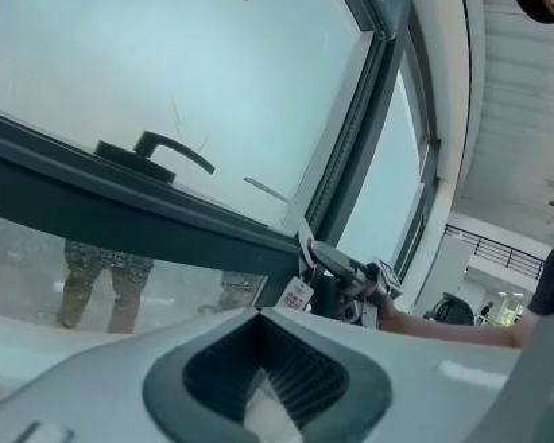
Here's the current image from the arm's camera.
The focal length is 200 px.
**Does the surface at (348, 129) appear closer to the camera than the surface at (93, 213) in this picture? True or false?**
False

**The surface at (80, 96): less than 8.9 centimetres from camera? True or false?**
False

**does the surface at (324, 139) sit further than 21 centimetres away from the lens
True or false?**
True

